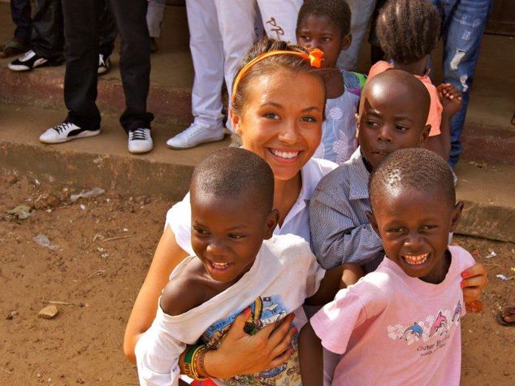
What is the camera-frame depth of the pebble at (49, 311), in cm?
361.3
